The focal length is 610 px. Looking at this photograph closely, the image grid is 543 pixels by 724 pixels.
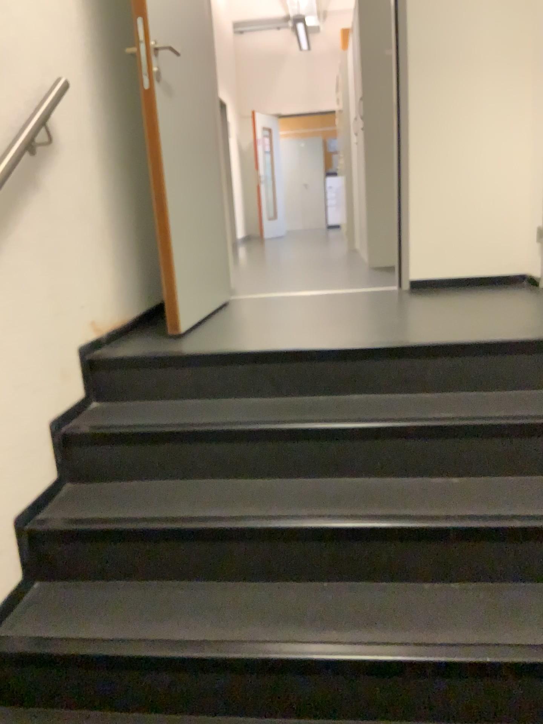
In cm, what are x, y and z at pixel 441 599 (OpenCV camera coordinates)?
(42, 60, 149)

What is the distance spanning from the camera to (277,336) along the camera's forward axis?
2.26 m

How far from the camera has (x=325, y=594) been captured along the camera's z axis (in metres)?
1.53

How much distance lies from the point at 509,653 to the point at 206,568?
749 mm

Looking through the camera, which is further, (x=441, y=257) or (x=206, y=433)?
(x=441, y=257)

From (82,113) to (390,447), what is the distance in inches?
61.5

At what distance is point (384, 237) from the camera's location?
14.2 feet

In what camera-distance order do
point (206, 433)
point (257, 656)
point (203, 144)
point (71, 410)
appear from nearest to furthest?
1. point (257, 656)
2. point (206, 433)
3. point (71, 410)
4. point (203, 144)

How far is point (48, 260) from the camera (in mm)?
1853

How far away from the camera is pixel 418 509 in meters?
1.60

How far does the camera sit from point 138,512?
169 centimetres

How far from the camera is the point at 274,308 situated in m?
2.88

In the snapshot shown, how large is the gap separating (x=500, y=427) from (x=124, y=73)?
1988mm

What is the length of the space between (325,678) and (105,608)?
1.89 ft

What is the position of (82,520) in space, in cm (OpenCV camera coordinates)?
(-52, 46, 168)

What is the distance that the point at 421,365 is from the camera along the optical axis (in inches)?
78.4

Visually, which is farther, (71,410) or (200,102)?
(200,102)

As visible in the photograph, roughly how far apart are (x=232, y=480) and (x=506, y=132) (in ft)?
7.25

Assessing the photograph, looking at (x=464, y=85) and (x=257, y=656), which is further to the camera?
(x=464, y=85)

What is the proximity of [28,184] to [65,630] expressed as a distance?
121 centimetres

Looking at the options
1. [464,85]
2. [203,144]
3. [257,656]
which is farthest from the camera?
[464,85]

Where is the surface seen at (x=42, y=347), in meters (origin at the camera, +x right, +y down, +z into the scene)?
(-0.67, -0.02, 1.80)

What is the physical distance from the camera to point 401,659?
4.34ft
